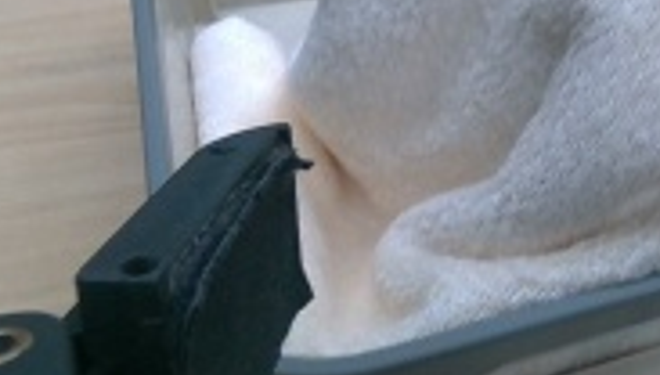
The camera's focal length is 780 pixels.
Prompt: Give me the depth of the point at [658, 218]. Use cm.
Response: The point at [658, 218] sits about 15.4 cm away.

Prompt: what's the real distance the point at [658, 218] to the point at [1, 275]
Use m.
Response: approx 0.217 m

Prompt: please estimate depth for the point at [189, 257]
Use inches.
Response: Maybe 3.0 in.

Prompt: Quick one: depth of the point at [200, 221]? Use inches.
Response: It's about 3.1 in away.

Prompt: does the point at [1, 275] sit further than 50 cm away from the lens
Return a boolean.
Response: false

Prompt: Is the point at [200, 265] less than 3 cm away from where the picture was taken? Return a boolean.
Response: false

